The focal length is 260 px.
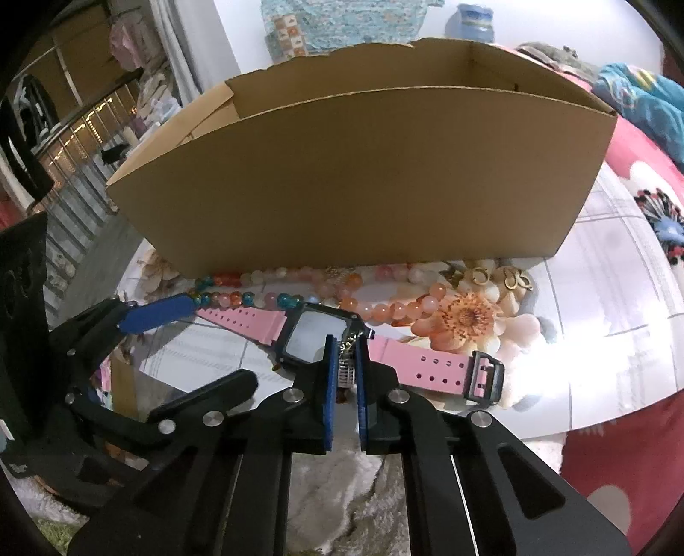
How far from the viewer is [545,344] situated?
0.119m

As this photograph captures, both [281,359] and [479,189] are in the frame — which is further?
[281,359]

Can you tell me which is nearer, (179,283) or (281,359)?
(281,359)

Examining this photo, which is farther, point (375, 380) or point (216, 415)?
point (375, 380)

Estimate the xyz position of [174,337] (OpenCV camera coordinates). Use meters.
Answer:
(-0.138, 0.045, 0.171)

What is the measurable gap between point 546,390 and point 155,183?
244mm

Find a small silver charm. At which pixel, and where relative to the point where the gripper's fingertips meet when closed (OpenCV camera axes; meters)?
(347, 372), offset (-0.002, 0.009, -0.006)

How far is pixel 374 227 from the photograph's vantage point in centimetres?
13.8

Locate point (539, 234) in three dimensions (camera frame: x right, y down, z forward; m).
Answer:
(0.117, -0.028, 0.129)

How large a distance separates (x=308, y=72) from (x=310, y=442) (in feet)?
1.059

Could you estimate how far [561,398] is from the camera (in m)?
0.099

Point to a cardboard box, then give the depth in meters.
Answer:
[363,180], 0.111 meters

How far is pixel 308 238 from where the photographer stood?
5.86 inches

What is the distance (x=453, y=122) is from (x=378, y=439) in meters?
0.112

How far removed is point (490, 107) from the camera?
7.2cm

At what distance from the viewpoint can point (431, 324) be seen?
0.142 metres

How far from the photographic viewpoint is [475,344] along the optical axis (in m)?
0.130

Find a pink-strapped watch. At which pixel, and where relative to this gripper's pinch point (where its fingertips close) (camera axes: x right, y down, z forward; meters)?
(314, 335), offset (-0.019, -0.007, 0.007)

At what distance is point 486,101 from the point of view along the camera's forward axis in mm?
70

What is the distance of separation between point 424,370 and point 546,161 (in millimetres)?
117
